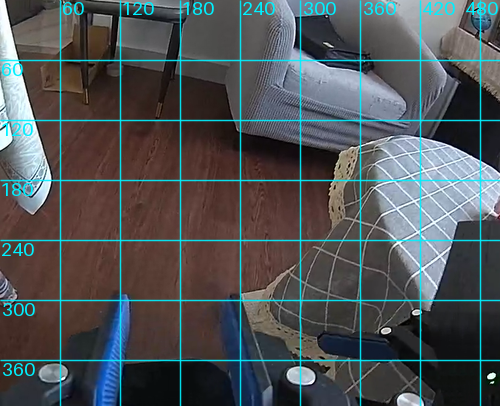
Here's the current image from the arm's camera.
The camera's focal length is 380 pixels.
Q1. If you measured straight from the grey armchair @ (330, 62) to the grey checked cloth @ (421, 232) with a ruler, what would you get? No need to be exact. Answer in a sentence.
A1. It's about 107 cm.

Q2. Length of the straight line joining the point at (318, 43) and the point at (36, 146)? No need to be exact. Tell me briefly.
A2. Straight line: 111 cm.

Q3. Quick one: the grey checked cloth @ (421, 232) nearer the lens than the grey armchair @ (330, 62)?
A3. yep

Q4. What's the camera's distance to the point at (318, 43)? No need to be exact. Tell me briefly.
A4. About 128 cm from the camera.

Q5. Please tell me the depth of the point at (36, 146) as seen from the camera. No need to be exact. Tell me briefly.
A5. About 46 cm.

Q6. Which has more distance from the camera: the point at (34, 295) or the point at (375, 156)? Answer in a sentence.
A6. The point at (34, 295) is the more distant one.

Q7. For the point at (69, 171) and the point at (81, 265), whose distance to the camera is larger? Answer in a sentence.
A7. The point at (69, 171) is the farther one.

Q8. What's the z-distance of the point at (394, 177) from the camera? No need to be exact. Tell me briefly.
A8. 41 cm from the camera.

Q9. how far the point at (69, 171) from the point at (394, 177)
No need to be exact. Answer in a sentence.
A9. I get 94 cm.

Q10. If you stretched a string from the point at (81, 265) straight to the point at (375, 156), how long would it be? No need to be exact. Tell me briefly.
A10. Best guess: 68 cm.

